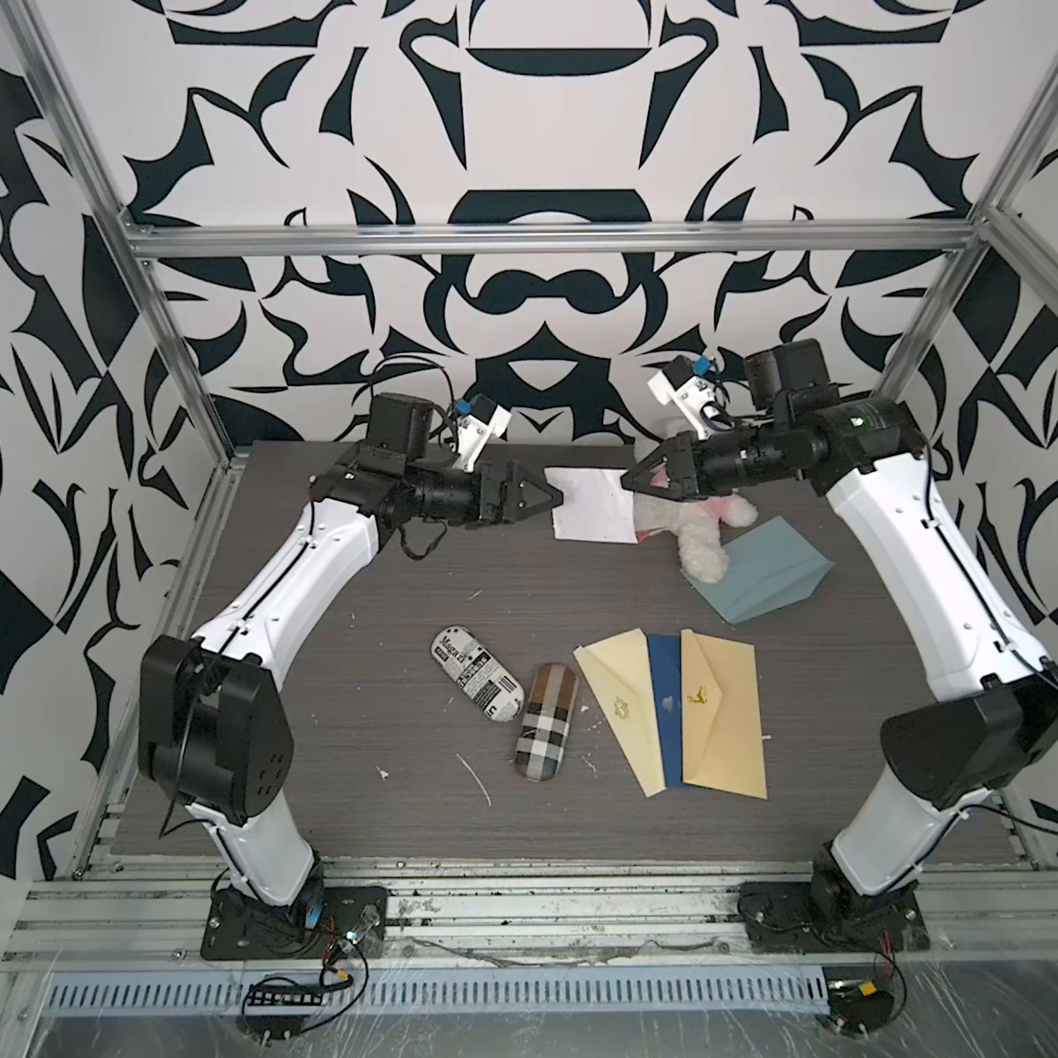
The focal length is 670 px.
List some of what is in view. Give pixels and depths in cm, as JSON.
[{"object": "tan envelope gold emblem", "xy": [721, 731], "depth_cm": 88.4}, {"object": "white black patterned glasses case", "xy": [466, 661], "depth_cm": 92.2}, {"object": "cream envelope", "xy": [617, 670], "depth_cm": 94.7}, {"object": "brown plaid glasses case", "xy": [543, 732], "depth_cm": 86.2}, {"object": "dark blue envelope", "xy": [666, 651], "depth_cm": 95.7}]
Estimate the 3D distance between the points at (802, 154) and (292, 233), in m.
0.697
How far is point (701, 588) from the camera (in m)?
1.032
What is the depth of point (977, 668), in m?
0.451
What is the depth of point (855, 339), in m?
1.098
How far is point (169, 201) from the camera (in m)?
0.908
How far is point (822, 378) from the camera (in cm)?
58.7
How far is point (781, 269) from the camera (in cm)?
100.5
